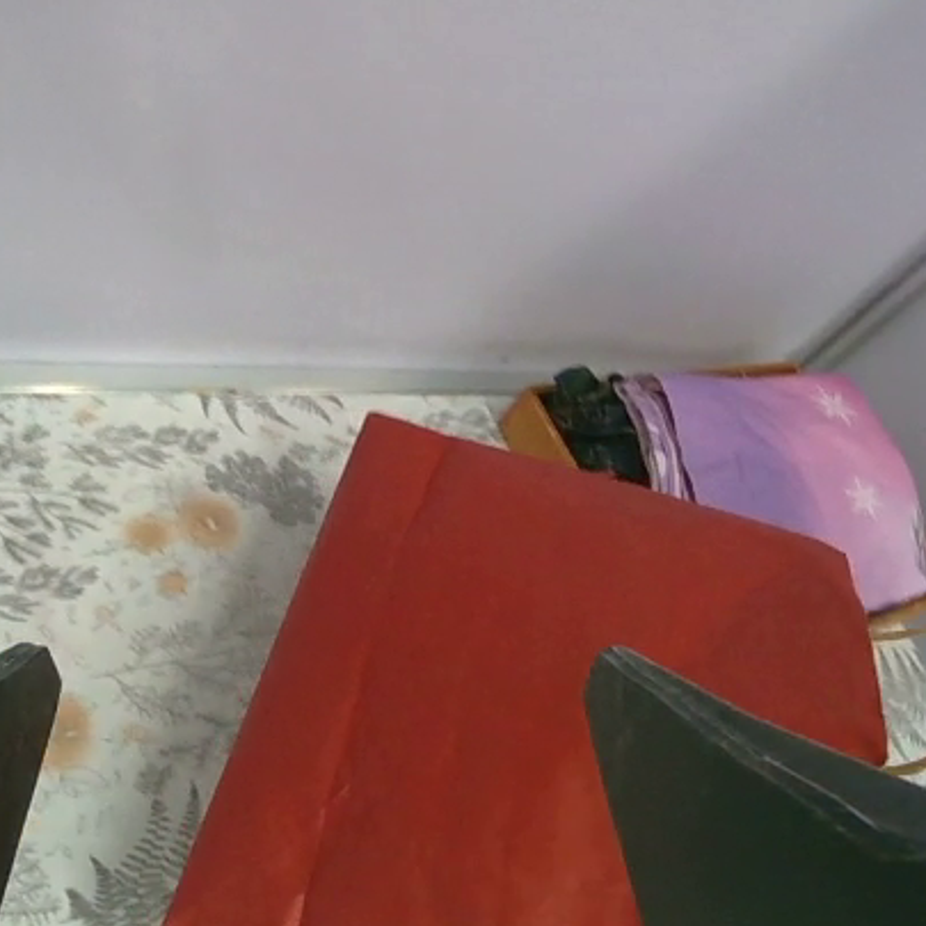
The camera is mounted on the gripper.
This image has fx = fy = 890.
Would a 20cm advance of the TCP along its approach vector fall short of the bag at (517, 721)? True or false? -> false
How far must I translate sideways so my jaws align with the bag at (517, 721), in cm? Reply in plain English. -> Lining my fingers up with the bag at (517, 721) takes a sideways move of 7.9cm right.
